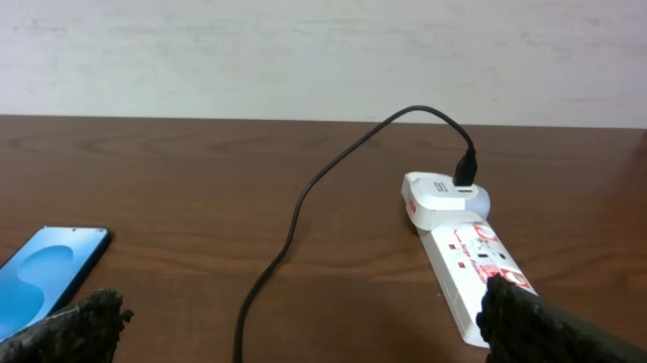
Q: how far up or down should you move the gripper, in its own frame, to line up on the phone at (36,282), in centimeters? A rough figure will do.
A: down 12 centimeters
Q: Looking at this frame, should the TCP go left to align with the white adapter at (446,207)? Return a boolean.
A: false
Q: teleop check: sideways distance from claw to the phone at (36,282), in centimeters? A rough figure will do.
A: left 21 centimeters
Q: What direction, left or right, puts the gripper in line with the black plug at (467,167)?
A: right
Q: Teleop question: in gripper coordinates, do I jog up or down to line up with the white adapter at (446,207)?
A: down
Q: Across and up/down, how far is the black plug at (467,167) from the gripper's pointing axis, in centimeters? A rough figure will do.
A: right 16 centimeters, down 5 centimeters
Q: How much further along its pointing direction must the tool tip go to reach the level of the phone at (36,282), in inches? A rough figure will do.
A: around 7 inches
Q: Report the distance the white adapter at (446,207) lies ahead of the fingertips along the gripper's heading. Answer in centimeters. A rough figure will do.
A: around 22 centimeters
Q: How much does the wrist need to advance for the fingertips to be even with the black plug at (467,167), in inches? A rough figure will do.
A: around 9 inches
